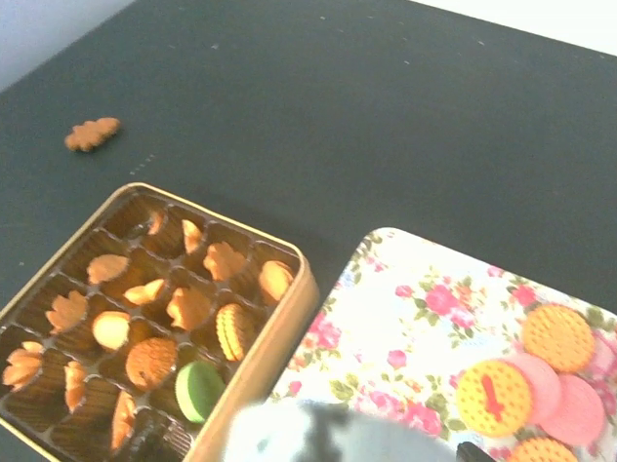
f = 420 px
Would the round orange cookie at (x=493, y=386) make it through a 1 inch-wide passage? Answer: no
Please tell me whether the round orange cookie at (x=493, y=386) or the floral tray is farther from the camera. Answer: floral tray
